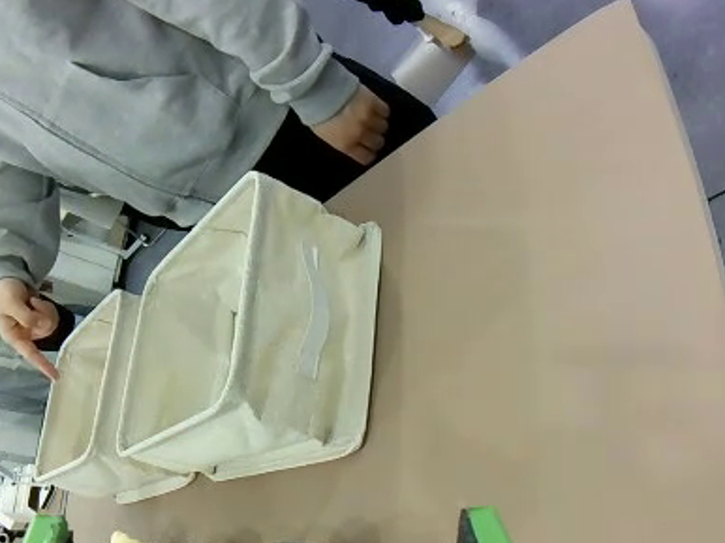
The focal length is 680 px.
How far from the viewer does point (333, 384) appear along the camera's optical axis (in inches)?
21.78

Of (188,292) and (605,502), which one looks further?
(188,292)

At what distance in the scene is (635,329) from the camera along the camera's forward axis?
38.3 centimetres

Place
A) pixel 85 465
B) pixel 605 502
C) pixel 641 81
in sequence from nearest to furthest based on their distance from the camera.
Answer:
1. pixel 605 502
2. pixel 641 81
3. pixel 85 465

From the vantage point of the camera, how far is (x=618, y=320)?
1.298 feet

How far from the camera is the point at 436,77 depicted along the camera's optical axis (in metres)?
2.070

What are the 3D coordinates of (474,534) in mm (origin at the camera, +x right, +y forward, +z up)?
(23, 125, -50)

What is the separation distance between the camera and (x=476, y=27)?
2.042 meters

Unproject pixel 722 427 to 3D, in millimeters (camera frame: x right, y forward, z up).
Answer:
(191, 317, -75)

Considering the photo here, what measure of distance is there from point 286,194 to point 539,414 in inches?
11.31

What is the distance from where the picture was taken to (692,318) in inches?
14.02

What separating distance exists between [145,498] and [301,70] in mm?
608

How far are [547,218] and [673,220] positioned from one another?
103mm

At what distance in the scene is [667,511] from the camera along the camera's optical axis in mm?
323

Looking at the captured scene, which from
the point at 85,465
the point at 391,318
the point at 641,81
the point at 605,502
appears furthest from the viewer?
the point at 85,465

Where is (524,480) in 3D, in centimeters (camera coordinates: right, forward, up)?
(10.4, 40.7, -12.8)

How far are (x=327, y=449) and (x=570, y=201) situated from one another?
0.277m

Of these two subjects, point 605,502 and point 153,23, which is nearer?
point 605,502

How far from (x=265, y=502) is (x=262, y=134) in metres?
0.403

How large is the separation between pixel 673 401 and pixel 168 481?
0.637m

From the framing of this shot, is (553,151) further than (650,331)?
Yes

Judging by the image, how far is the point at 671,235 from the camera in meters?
0.385

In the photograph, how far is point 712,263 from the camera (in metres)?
0.357
